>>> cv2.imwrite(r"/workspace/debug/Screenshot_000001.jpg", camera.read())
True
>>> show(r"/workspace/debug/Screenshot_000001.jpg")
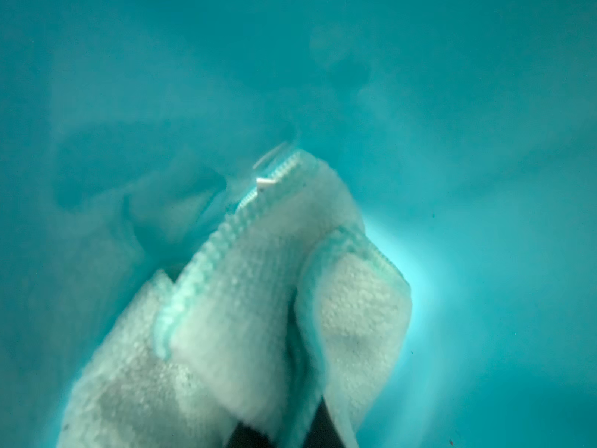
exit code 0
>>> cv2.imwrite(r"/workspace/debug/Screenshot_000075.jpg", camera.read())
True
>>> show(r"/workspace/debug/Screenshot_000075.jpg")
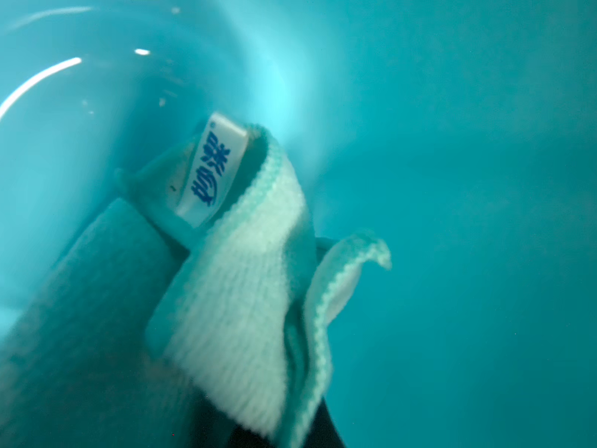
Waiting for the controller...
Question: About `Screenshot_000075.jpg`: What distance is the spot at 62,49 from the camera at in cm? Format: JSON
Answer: {"answer_cm": 7}

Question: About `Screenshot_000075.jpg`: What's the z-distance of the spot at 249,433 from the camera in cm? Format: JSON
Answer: {"answer_cm": 6}

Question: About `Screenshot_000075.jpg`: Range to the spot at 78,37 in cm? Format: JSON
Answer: {"answer_cm": 7}

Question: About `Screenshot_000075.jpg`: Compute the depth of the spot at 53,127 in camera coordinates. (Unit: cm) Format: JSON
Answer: {"answer_cm": 8}

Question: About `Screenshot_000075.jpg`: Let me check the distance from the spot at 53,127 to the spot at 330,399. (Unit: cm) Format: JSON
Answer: {"answer_cm": 16}

